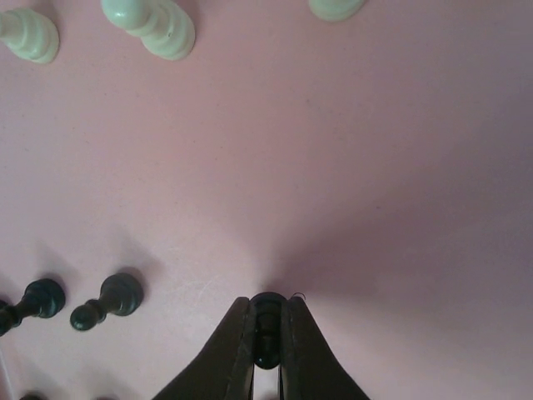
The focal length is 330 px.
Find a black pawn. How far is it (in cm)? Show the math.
Pixel: (121, 291)
Edge pixels: (84, 330), (136, 279)
Apparent size = √((136 - 84)² + (330 - 279)²) = 73 px
True size ≈ 2.3 cm
Distance = focal length × true size / apparent size = 330 × 2.3 / 73 = 10.4 cm
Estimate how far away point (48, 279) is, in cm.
12.8
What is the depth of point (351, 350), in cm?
10.5
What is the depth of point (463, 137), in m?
0.087
